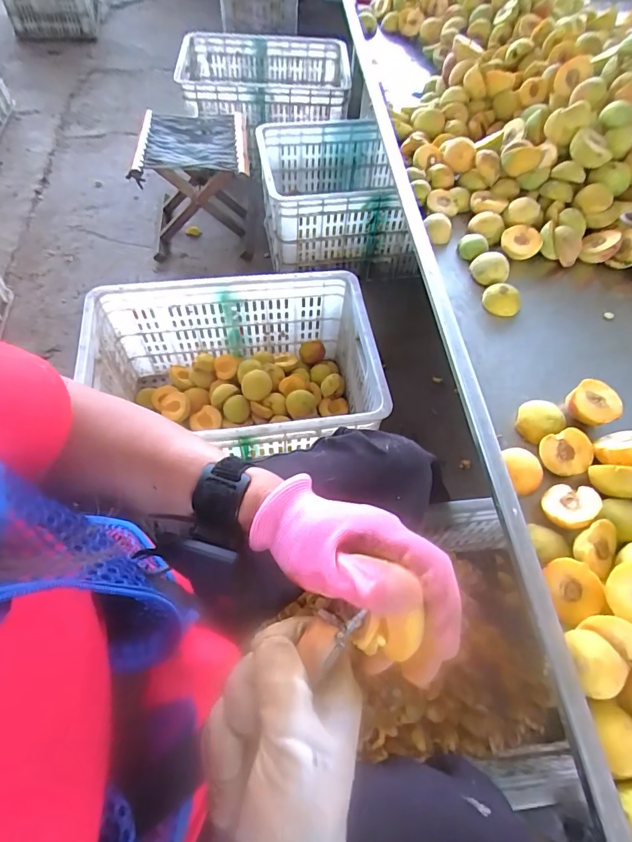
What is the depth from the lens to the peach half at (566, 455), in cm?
56.2
